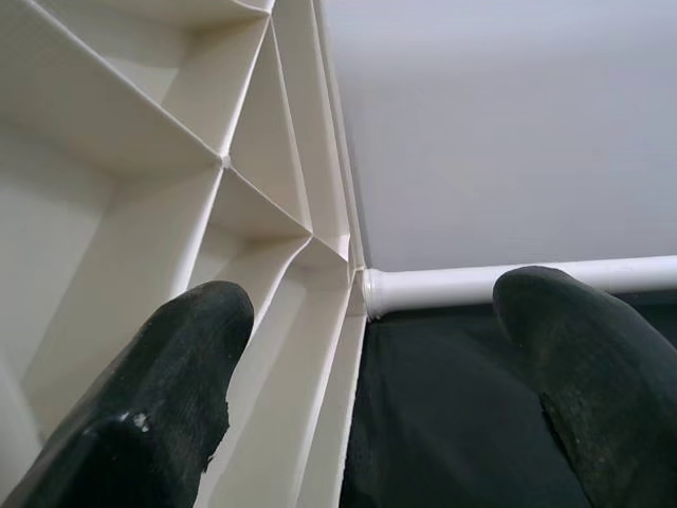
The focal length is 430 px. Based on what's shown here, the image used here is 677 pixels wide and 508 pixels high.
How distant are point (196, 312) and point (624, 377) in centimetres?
6.8

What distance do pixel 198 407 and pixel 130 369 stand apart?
13 mm

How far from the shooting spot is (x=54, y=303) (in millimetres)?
108

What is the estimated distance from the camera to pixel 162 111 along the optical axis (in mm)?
102

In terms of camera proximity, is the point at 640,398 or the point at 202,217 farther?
the point at 202,217

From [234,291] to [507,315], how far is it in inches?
2.33

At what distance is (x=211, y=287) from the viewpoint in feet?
0.28

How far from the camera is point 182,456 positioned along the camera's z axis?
6.3 centimetres

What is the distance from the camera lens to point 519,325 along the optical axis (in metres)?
0.09

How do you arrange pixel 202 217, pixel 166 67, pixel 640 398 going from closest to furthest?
pixel 640 398 → pixel 202 217 → pixel 166 67

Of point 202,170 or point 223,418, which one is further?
point 202,170

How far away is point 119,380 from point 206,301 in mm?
23

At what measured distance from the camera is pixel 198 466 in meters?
0.07

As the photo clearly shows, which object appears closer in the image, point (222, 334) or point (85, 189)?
point (222, 334)

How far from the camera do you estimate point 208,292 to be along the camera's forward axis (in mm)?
84

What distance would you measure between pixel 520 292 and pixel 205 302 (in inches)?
2.50

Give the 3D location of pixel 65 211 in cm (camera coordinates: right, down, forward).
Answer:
(-7.2, -1.0, 11.3)

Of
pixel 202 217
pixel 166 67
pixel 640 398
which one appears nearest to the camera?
pixel 640 398

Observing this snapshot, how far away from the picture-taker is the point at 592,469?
0.219 feet

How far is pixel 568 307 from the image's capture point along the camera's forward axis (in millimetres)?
74

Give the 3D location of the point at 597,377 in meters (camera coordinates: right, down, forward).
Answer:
(0.040, 0.020, 0.066)

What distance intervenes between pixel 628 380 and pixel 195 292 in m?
0.07

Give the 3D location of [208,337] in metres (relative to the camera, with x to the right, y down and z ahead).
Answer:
(-0.023, 0.015, 0.074)
